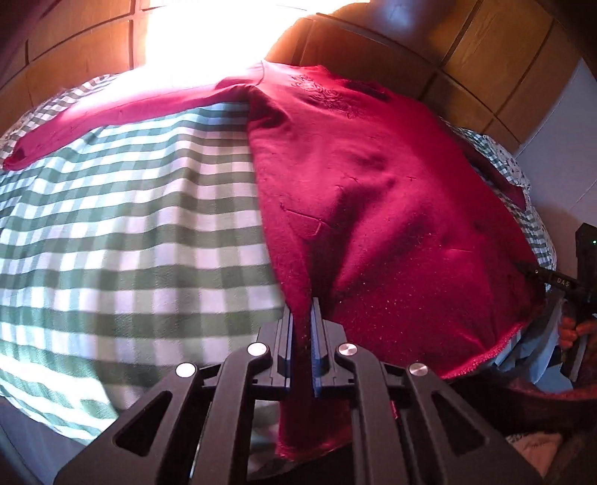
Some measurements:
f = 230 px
(1) camera to the spot at pixel (156, 234) distance pls
Reply in plain English.
Solution: The distance from the camera to the spot at pixel (156, 234) is 130 mm.
(2) From the camera, how far is the spot at pixel (448, 342)? Reply in plain English.
Solution: The distance from the camera to the spot at pixel (448, 342) is 138 mm.
(3) Given the spot at pixel (398, 166) and the spot at pixel (319, 62), return the one closer to the camera. Reply in plain English.
Solution: In the comparison between the spot at pixel (398, 166) and the spot at pixel (319, 62), the closer to the camera is the spot at pixel (398, 166).
(4) I want to know how far the spot at pixel (319, 62) is from the spot at pixel (233, 313). Reply in plain English.
Solution: As the crow flies, the spot at pixel (319, 62) to the spot at pixel (233, 313) is 587 mm.
(5) Tell me: the spot at pixel (339, 352) or the spot at pixel (366, 146), which is nearer the camera? Reply in plain English.
Solution: Comparing how far the spot at pixel (339, 352) and the spot at pixel (366, 146) are from the camera, the nearer is the spot at pixel (339, 352).
(6) Distance between the spot at pixel (339, 352) and the spot at pixel (156, 234) please
Reply in plain English.
Solution: In the real scene, the spot at pixel (339, 352) and the spot at pixel (156, 234) are separated by 131 mm, point to point.
